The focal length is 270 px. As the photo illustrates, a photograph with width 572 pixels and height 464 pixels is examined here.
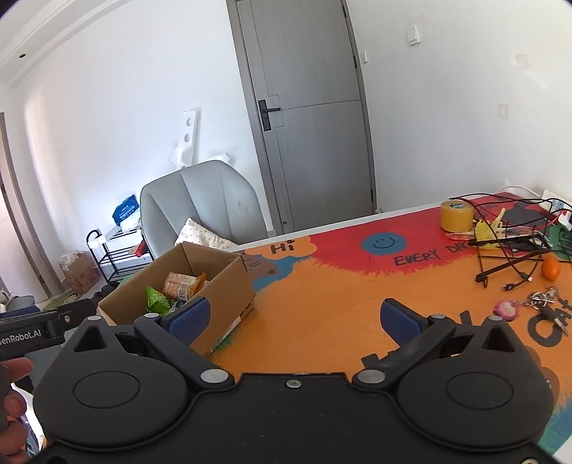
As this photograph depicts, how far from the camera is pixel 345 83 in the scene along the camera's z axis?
5.404 ft

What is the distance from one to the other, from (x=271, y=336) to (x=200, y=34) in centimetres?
195.1

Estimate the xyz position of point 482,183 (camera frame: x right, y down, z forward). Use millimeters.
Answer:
(693, -191, 787)

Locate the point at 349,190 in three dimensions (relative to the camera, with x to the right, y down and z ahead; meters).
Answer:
(0.425, -0.348, 2.004)

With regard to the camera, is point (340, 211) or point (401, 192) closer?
point (401, 192)

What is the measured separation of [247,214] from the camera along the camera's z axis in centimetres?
99.0

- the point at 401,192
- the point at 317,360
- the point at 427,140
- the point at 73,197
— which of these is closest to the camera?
the point at 317,360

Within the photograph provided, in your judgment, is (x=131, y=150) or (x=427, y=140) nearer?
(x=427, y=140)

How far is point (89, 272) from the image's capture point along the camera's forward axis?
6.327ft

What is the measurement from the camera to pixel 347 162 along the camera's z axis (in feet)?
6.258

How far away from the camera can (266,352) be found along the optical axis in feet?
1.062

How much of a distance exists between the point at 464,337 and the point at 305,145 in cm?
187.1

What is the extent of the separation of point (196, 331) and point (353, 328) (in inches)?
10.47

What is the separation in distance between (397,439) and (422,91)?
1.318m

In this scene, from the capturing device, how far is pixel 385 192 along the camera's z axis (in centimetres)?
182.3

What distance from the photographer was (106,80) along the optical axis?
1392mm

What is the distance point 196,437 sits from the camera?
0.118 ft

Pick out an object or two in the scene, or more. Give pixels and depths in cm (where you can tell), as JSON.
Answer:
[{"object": "table mat", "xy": [321, 303], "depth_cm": 39.1}, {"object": "box", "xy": [229, 296], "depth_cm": 34.6}, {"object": "orange fruit", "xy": [550, 268]}]
